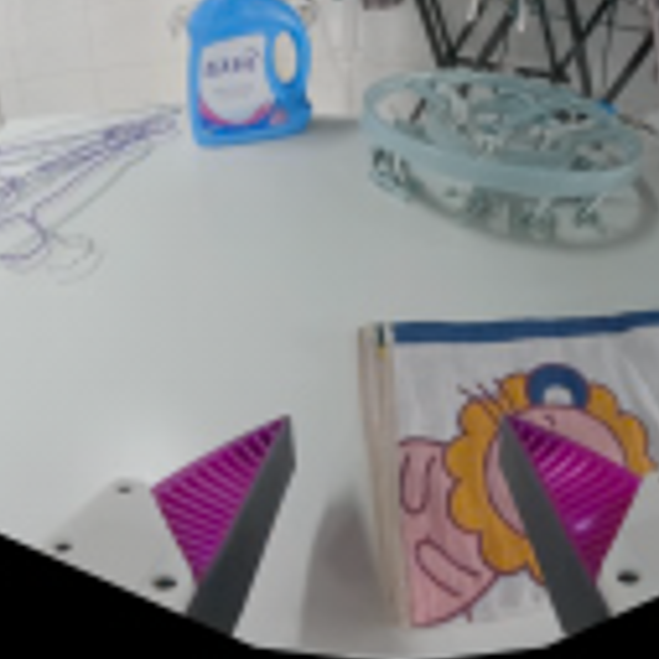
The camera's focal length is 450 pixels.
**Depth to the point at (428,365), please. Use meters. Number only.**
0.282

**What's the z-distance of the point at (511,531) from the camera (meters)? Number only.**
0.201

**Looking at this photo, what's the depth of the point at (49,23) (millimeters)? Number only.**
1360

